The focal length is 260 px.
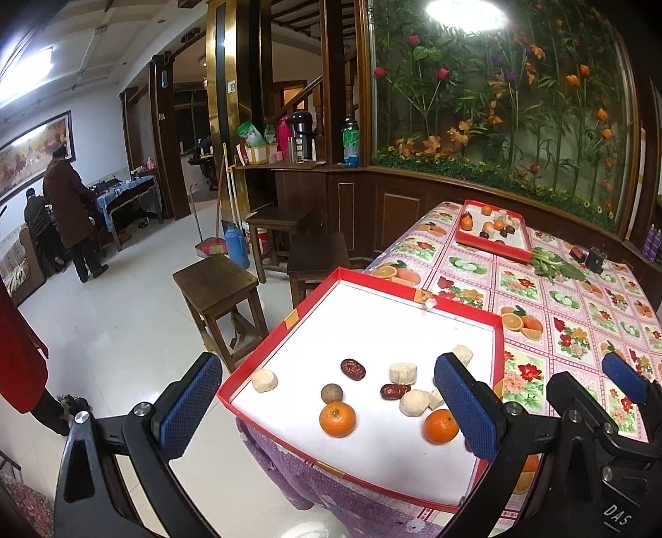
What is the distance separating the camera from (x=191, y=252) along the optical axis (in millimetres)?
2185

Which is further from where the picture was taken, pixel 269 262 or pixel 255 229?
pixel 269 262

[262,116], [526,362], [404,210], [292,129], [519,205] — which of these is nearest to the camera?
[526,362]

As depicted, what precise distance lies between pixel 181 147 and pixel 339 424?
215.75 inches

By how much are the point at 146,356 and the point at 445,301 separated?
1509 millimetres

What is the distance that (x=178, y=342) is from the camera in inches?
49.38

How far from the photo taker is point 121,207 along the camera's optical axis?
8.622 ft

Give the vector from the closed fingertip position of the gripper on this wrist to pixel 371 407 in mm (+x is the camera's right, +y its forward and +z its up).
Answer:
(42, 96, -89)

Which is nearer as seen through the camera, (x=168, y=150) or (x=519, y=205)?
(x=519, y=205)

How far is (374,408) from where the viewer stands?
225 mm

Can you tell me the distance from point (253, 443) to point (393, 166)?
1.506 metres

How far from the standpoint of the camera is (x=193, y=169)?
12.567 ft

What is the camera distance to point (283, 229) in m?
1.428

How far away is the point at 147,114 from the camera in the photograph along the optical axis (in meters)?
2.536

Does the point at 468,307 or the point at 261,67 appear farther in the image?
the point at 261,67

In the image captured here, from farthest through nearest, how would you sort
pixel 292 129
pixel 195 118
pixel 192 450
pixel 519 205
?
pixel 195 118
pixel 292 129
pixel 519 205
pixel 192 450

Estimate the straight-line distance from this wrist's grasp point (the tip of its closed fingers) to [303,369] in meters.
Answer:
0.156

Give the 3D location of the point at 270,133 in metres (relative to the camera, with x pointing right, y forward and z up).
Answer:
(-0.461, 1.762, 1.169)

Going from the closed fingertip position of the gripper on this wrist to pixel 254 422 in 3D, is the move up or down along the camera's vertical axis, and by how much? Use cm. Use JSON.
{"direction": "down", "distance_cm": 9.1}

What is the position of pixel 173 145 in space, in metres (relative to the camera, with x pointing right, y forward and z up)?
(-2.059, 2.592, 1.804)

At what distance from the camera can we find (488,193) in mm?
1124

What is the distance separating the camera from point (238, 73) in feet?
4.503

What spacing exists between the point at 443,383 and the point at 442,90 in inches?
60.42

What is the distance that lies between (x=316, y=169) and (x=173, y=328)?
130.0 cm

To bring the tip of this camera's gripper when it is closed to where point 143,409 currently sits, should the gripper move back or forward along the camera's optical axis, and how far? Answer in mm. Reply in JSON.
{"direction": "back", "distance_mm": 70}

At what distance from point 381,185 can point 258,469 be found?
5.131ft

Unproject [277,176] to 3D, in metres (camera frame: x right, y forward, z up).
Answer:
(-0.344, 1.610, 0.705)
